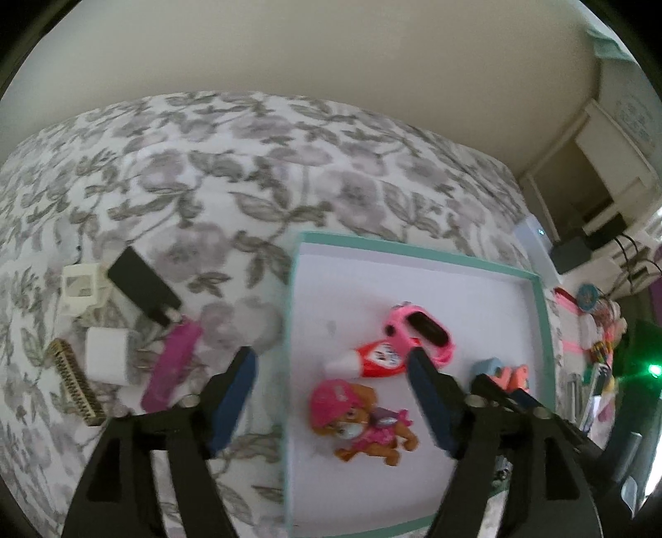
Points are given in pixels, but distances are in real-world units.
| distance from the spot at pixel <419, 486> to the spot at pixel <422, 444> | 4.0 cm |
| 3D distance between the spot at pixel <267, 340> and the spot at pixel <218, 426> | 11.3 cm |
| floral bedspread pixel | <257, 165> |
